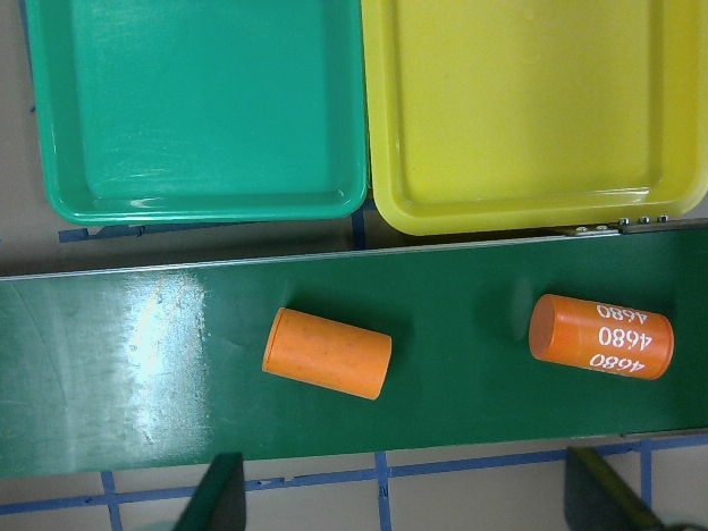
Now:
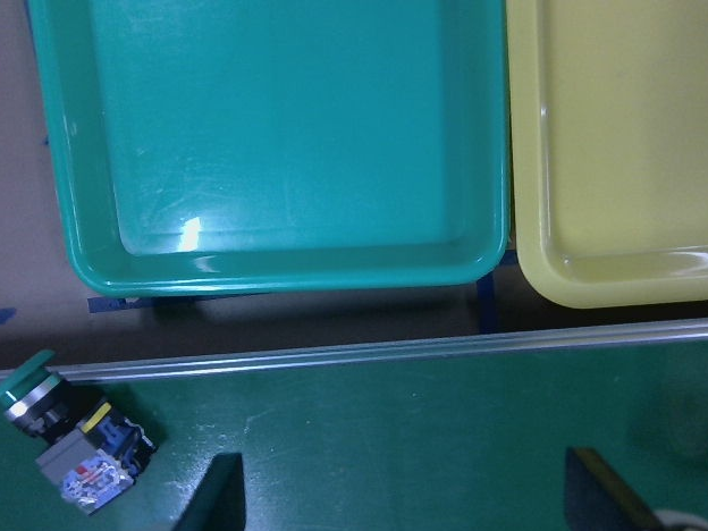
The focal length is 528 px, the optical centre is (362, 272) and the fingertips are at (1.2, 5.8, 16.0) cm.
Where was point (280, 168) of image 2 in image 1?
[209, 135]
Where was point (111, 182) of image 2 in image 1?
[82, 139]
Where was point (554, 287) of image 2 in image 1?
[401, 220]
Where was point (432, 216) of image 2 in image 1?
[318, 173]
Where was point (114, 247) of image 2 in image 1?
[81, 188]
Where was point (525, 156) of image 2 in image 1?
[377, 130]
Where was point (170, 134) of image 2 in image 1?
[127, 107]
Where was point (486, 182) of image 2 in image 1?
[353, 148]
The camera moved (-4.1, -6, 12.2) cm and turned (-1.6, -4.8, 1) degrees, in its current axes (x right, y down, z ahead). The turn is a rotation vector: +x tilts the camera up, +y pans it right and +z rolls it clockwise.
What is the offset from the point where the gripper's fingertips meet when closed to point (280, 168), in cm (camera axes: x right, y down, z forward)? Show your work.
Same point in image 1: (209, 135)
Lens distortion: small
Corrected for the turn = (209, 135) rotated by (1.6, 4.8, -1) degrees = (253, 124)
Shift in y = 124 − 168 = -44 px
Pixels from centre = 124 − 272 = -148 px
Depth = (focal length × move down − pixels from centre × move ahead) ÷ shift = (528 × (-6) − (-148) × 12.2) ÷ (-44) = (-3168 − (-1805.6)) ÷ (-44) = -1362.4 ÷ (-44) = 31.0 cm
Right of the camera = (x − centre x) × depth ÷ focal length = (280 − 362) × 31.0 ÷ 528 = -4.8 cm
Down from the camera = (y − centre y) × depth ÷ focal length = (168 − 272) × 31.0 ÷ 528 = -6.1 cm
Offset = (right, down, depth) − fingertips = (-4.8, -6.1, 31.0) − (1.2, 5.8, 16.0) = (-6.0, -11.9, 15.0) cm
Between the fingers? no
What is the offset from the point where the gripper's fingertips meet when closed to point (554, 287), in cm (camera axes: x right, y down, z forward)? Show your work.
Same point in image 1: (401, 220)
Lens distortion: small
Corrected for the turn = (401, 220) rotated by (1.6, 4.8, -1) degrees = (445, 203)
Shift in x = 445 − 554 = -109 px
Pixels from centre = 445 − 362 = 83 px
Depth = (focal length × move right − pixels from centre × move ahead) ÷ shift = (528 × (-4.1) − 83 × 12.2) ÷ (-109) = (-2164.8 − 1012.6) ÷ (-109) = -3177.4 ÷ (-109) = 29.2 cm
Right of the camera = (x − centre x) × depth ÷ focal length = (554 − 362) × 29.2 ÷ 528 = 10.6 cm
Down from the camera = (y − centre y) × depth ÷ focal length = (287 − 272) × 29.2 ÷ 528 = 0.8 cm
Offset = (right, down, depth) − fingertips = (10.6, 0.8, 29.2) − (1.2, 5.8, 16.0) = (9.4, -5.0, 13.2) cm
Between the fingers? no
